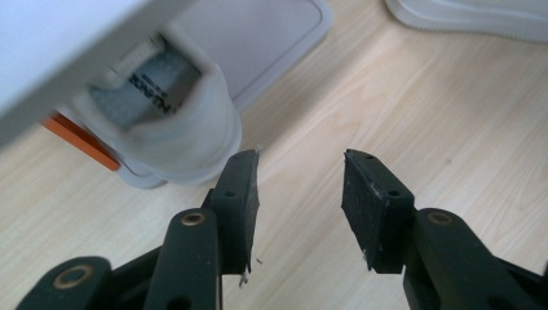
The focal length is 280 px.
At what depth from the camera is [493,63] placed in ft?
0.939

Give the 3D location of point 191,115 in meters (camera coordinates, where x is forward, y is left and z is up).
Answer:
(0.149, 0.043, 0.021)

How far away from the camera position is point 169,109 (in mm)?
194

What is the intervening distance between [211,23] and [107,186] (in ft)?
0.551

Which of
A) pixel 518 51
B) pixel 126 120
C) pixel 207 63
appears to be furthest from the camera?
pixel 518 51

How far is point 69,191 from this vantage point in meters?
0.226

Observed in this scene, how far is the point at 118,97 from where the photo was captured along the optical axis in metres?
0.191

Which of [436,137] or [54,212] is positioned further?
[436,137]

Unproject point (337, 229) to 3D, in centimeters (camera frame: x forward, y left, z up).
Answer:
(24.6, -5.7, -6.6)

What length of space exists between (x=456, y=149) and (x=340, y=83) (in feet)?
0.424

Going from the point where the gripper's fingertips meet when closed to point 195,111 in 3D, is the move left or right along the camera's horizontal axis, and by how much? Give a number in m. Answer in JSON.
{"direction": "left", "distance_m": 0.052}

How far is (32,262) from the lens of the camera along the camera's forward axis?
21.6 cm

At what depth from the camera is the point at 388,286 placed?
0.795 feet

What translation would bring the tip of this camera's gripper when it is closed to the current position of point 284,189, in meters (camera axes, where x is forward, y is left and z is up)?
(0.134, 0.000, -0.024)

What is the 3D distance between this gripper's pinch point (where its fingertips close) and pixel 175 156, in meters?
0.087

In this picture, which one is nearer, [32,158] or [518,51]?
[32,158]

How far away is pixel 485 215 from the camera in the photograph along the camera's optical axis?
0.261m

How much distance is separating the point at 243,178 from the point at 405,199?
4.6 cm

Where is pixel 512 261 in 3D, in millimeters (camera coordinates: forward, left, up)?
(256, -221, -99)

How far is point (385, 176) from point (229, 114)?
0.130m

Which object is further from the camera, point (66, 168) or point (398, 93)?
point (398, 93)

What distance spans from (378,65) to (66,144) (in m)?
0.289

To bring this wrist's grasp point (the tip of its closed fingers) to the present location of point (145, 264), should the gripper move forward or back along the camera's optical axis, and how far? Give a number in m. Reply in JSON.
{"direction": "back", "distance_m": 0.045}

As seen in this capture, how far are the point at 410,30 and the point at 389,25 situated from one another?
0.022 meters

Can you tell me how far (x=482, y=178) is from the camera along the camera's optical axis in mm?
266

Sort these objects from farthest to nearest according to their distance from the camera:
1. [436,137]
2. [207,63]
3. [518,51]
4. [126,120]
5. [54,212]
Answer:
[518,51] > [436,137] > [54,212] > [126,120] > [207,63]

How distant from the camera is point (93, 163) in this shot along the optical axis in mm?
232
